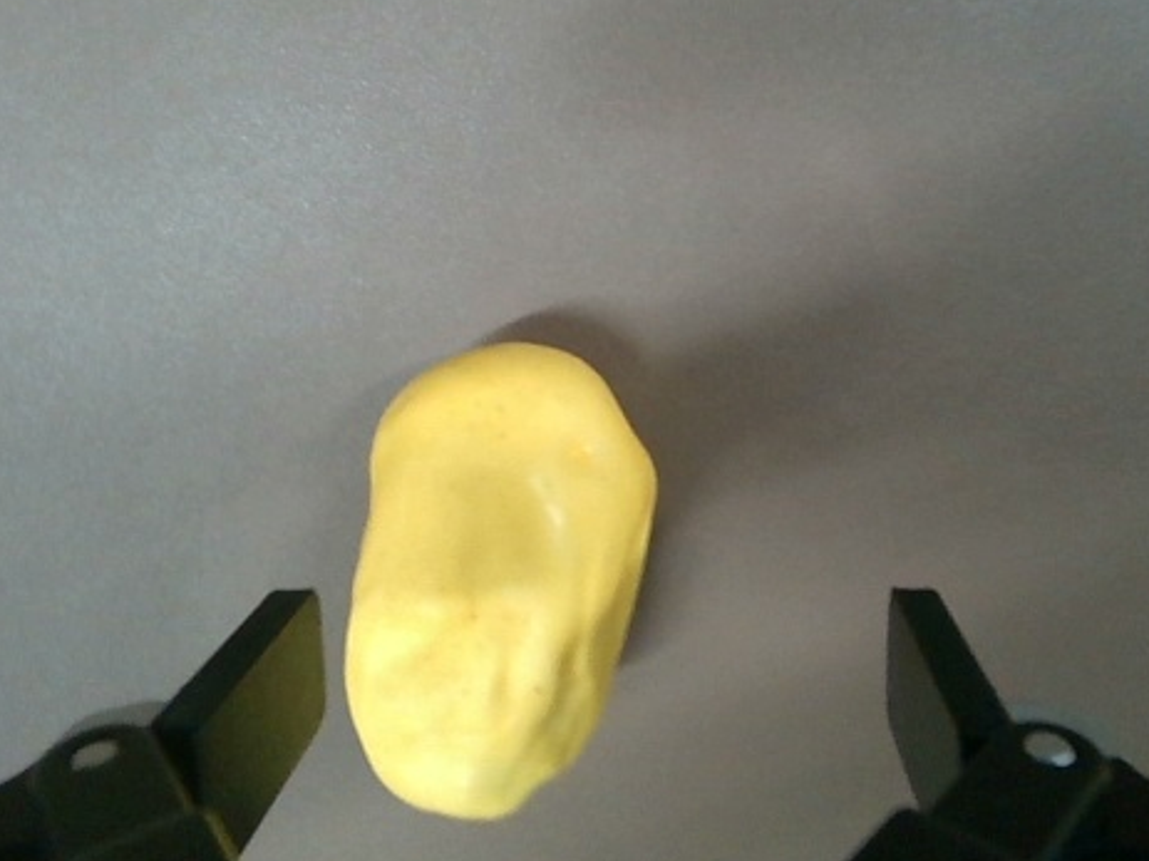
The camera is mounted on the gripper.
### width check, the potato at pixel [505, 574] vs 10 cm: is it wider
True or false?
false

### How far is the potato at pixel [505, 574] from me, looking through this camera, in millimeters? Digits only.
175

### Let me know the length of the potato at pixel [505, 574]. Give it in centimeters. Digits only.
9.0

